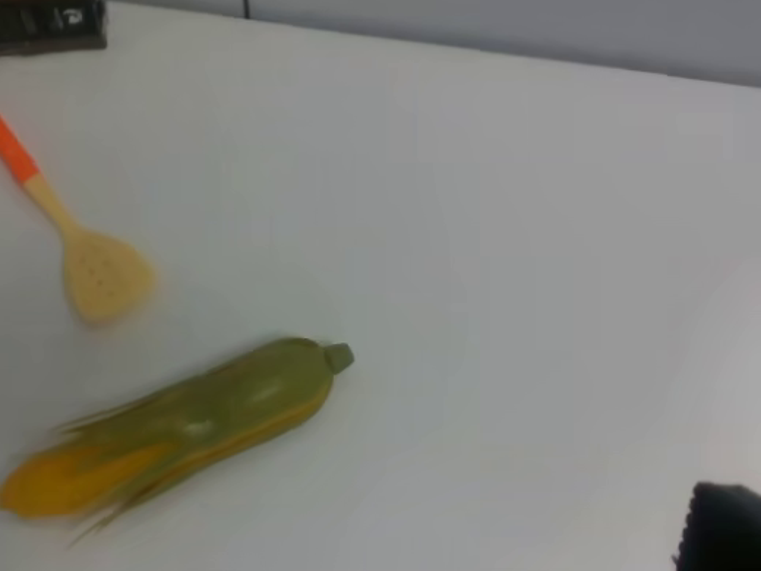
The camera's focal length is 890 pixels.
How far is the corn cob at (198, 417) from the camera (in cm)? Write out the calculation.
True span ≈ 19.8 cm
Opposite edges: (12, 513), (343, 344)
Span in pixels = √((343 - 12)² + (513 - 344)²) = 372 px
Distance = focal length · true span / span in pixels = 890 · 19.8 / 372 = 47.4 cm
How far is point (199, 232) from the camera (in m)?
0.552
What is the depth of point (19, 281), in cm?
53.5
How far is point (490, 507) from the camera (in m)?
0.496
